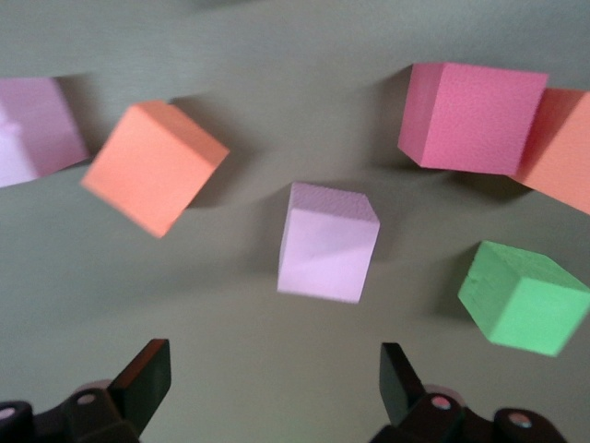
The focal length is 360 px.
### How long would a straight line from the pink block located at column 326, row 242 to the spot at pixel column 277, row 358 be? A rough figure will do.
17 centimeters

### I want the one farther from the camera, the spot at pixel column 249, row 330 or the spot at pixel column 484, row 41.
the spot at pixel column 249, row 330

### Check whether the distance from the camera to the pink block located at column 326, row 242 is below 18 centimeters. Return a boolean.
false

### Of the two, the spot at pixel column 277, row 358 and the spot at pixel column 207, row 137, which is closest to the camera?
the spot at pixel column 207, row 137

